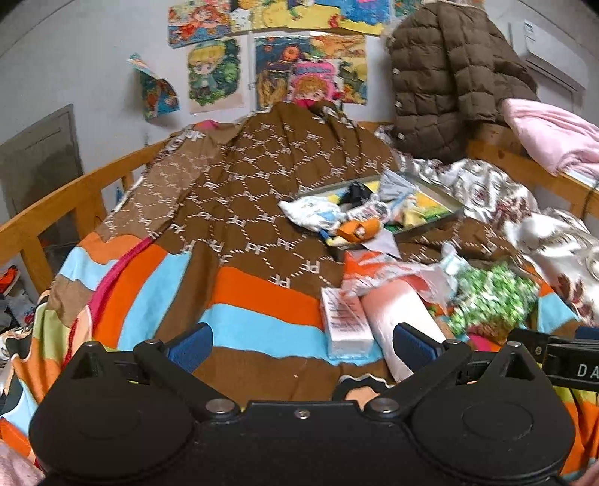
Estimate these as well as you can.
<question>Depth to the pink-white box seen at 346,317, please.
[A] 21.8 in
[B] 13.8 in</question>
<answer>B</answer>
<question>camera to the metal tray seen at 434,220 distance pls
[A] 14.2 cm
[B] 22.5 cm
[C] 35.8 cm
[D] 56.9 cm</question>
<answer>D</answer>
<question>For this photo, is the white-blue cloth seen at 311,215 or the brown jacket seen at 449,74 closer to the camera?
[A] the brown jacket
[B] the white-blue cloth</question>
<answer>B</answer>
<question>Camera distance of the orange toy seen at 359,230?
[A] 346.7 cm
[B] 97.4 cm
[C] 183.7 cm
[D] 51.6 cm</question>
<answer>D</answer>
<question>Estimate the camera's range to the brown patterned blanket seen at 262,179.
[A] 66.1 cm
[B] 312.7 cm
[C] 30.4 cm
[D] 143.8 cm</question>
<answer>A</answer>
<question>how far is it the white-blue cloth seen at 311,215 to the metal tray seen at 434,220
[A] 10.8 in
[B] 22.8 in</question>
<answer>A</answer>
